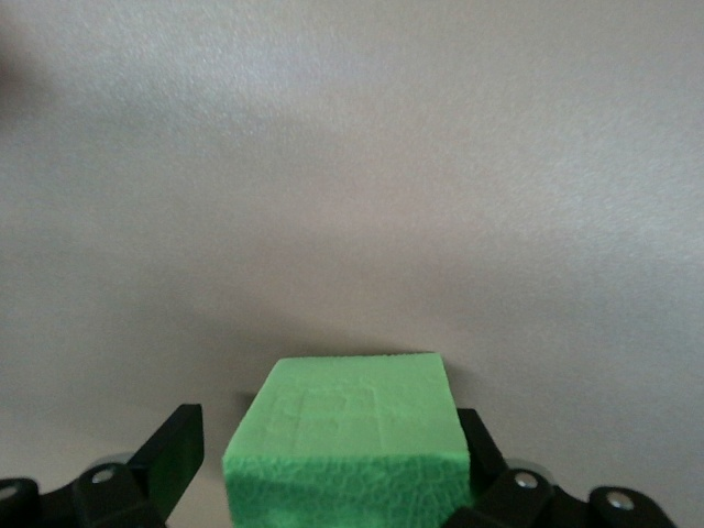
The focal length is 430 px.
fingers to the green block how far
[cm]

6.2

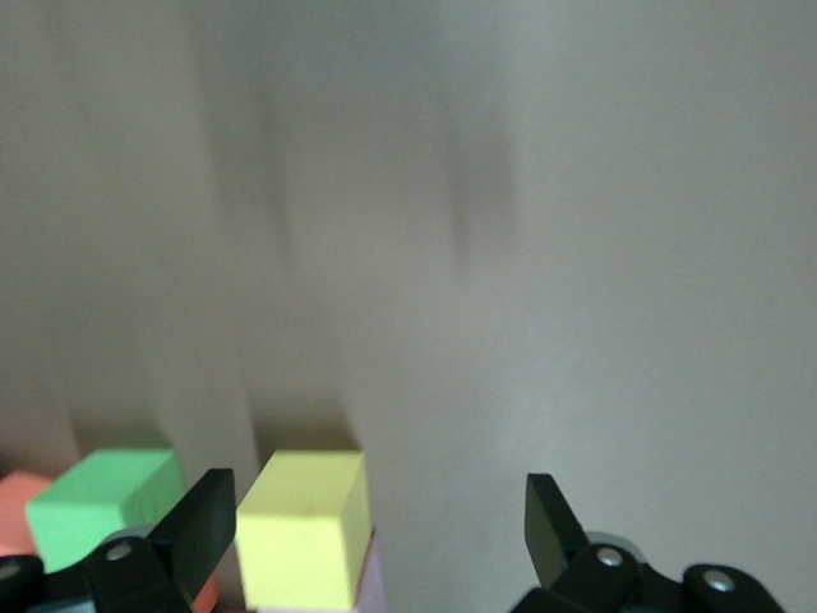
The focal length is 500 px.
fingers to the yellow block @ (304, 516) how far
[cm]

11.0

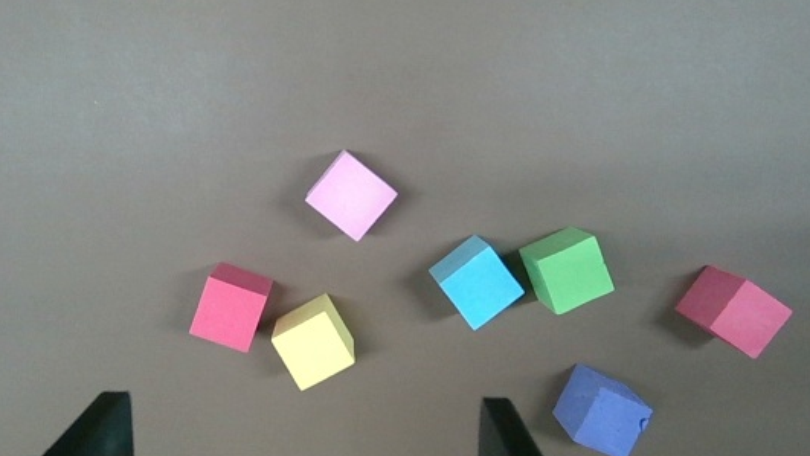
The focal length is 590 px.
fingers to the yellow block @ (313, 339) how far
[cm]

40.6

